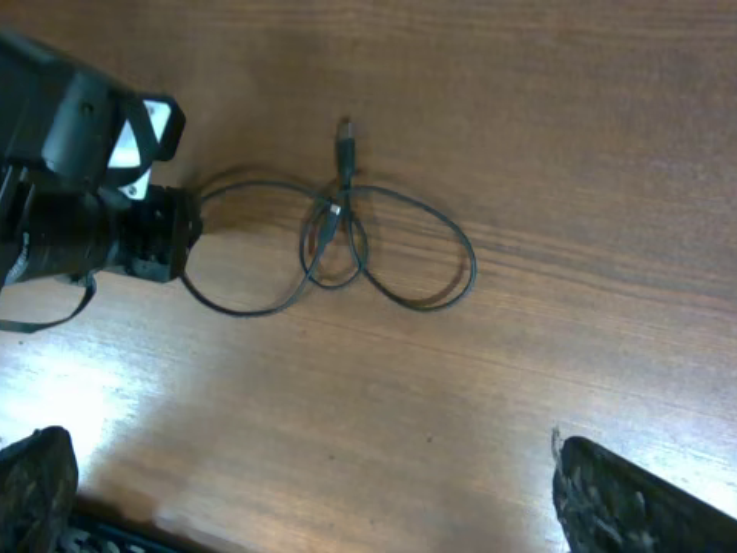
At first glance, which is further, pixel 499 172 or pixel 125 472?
pixel 125 472

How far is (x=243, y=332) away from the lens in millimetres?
440

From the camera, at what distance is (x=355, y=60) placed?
39.7 centimetres

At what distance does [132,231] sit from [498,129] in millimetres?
273

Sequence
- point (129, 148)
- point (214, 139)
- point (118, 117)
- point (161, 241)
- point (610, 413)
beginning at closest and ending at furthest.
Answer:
point (118, 117)
point (129, 148)
point (161, 241)
point (610, 413)
point (214, 139)

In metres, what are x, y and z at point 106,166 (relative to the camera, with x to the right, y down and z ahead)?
(-0.137, -0.058, 0.248)

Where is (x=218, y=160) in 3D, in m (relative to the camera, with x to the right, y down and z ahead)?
(-0.132, -0.102, 0.428)

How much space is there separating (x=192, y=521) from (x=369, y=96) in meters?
0.427

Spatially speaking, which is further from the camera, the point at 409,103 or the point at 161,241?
the point at 409,103

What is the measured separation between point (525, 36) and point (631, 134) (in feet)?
0.338

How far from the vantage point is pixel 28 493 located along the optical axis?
75 mm

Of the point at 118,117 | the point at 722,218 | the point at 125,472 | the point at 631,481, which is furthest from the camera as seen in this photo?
the point at 125,472

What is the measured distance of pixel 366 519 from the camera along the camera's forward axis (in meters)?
0.436

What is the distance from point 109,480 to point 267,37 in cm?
45.5

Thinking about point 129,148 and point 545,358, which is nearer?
point 129,148

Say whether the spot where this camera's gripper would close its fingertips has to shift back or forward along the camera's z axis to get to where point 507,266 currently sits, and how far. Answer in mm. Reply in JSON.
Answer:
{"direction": "forward", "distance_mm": 297}

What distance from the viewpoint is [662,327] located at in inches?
14.79

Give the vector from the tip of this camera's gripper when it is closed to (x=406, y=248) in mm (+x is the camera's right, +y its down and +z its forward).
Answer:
(38, -58, 310)

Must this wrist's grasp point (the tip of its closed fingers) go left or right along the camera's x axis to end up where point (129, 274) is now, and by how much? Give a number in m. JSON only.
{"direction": "left", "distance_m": 0.161}

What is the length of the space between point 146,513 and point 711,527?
0.536m

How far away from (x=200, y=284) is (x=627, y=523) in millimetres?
414

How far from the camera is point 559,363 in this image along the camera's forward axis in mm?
391

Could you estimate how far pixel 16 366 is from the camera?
496 millimetres

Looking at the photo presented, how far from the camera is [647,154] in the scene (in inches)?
14.43

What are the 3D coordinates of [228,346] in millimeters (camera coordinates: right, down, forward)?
(-129, 64, 444)

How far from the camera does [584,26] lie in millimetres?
366

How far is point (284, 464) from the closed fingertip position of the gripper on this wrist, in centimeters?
38.2
